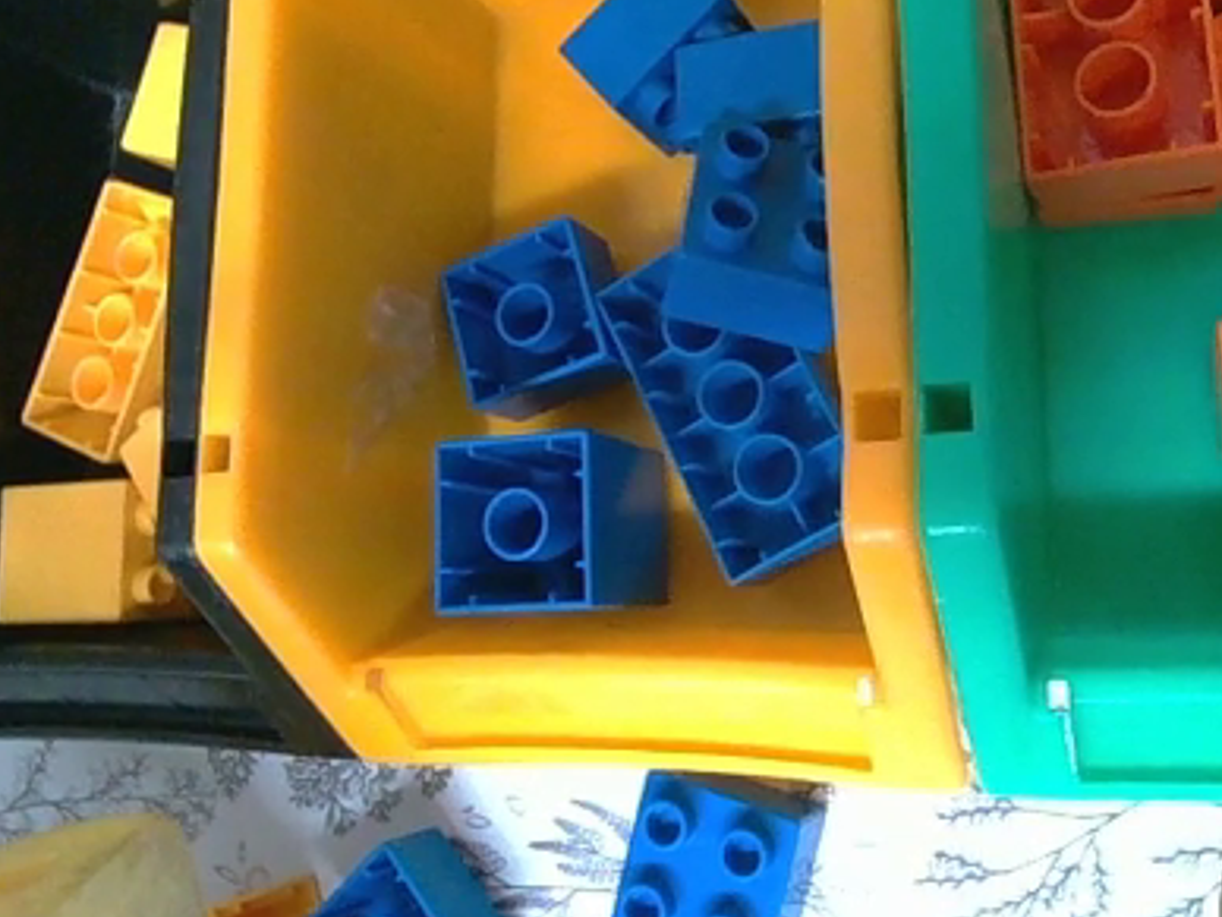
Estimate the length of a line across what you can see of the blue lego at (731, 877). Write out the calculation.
Actual size ≈ 3.3 cm
Endpoints: (629, 852), (800, 895)
Size in the image = √((800 − 629)² + (895 − 852)²) = 176 px
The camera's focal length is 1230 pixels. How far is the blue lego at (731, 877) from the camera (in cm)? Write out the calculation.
Depth = focal length × actual size / size in the image = 1230 × 3.3 / 176 = 23.1 cm
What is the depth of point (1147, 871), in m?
0.217
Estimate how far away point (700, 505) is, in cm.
23.1
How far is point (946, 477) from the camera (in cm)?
16.1
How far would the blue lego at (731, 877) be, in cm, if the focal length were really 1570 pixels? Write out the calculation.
Depth = focal length × actual size / size in the image = 1570 × 3.3 / 176 = 29.4 cm
